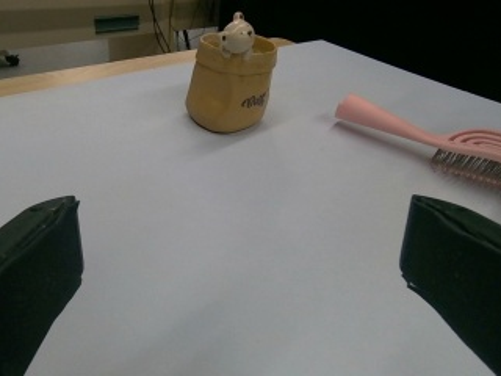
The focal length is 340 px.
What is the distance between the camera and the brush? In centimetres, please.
about 31.7 cm
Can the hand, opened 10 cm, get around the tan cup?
yes
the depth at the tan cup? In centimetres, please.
about 30.2 cm
